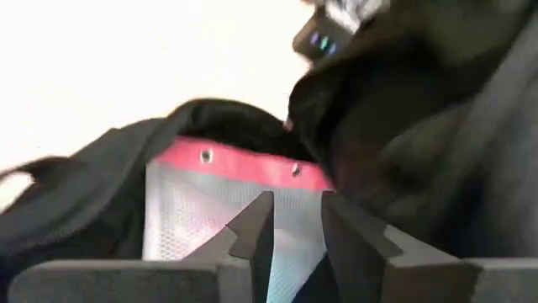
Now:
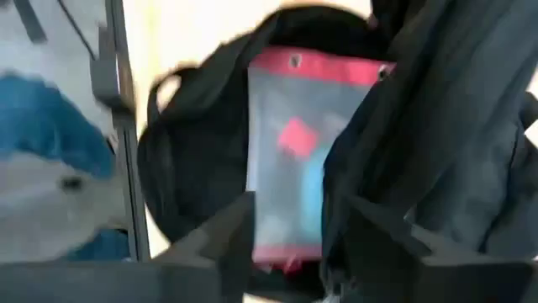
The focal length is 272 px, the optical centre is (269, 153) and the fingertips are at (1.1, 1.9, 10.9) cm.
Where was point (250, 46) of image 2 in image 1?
[159, 134]
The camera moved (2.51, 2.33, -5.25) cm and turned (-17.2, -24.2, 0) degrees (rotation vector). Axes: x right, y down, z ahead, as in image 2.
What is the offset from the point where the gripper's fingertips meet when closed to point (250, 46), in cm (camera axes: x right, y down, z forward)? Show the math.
Match in image 1: (159, 134)
Lens distortion: small
Without the rotation = (159, 134) rotated by (17.2, 24.2, 0) degrees = (277, 51)
Disparity in x = 277 - 250 = 27 px
Pixels from centre = 277 - 269 = 8 px
Depth = (focal length · move right - pixels from centre · move ahead) / disparity = (272 · 2.51 - 8 · (-5.25)) / 27 = (682.72 - (-42)) / 27 = 724.72 / 27 = 26.8 cm
Right of the camera = (x - centre x) · depth / focal length = (250 - 269) · 26.8 / 272 = -1.9 cm
Down from the camera = (y - centre y) · depth / focal length = (46 - 153) · 26.8 / 272 = -10.5 cm
Offset = (right, down, depth) - fingertips = (-1.9, -10.5, 26.8) - (1.1, 1.9, 10.9) = (-3.0, -12.4, 15.9) cm
Would the fingertips close on that exact spot? no
